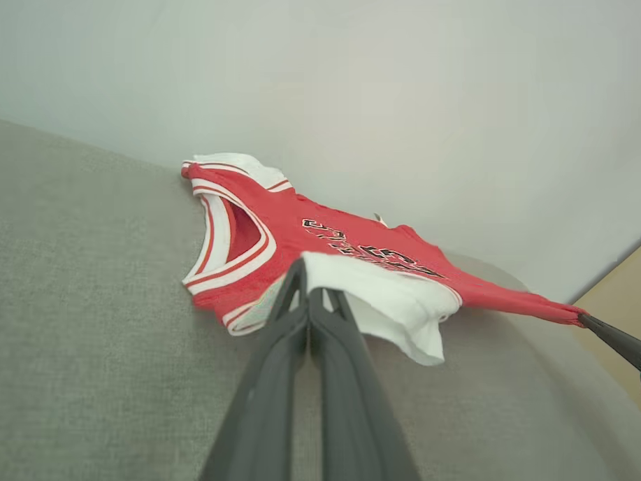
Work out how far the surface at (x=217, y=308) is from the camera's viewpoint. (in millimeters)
about 240 millimeters
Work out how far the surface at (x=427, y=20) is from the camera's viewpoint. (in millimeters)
about 573 millimeters
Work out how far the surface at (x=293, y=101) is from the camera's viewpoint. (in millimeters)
about 589 millimeters
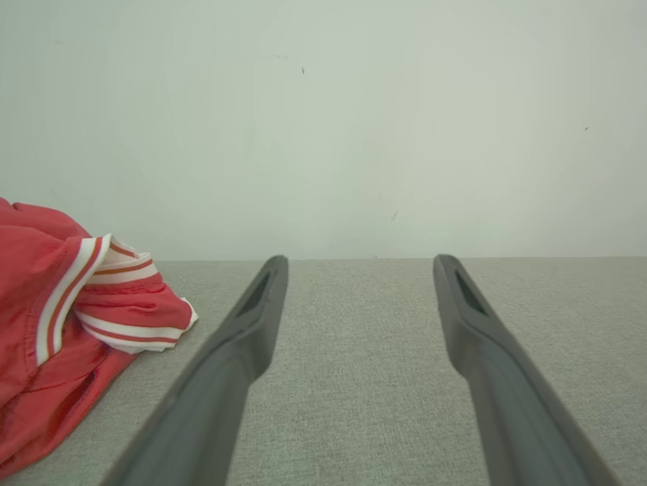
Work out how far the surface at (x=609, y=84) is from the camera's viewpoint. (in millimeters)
about 645 millimeters
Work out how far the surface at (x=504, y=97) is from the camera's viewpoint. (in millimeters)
about 641 millimeters
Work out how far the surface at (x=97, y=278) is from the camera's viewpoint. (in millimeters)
about 271 millimeters
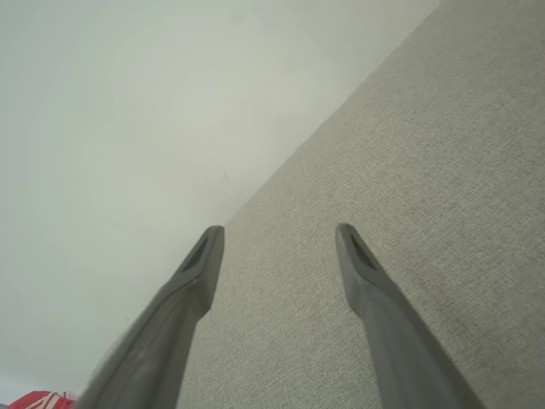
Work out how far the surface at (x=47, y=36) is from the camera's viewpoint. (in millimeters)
about 480 millimeters
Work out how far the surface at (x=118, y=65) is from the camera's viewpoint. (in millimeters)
about 519 millimeters
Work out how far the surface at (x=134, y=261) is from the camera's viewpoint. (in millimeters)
about 764 millimeters
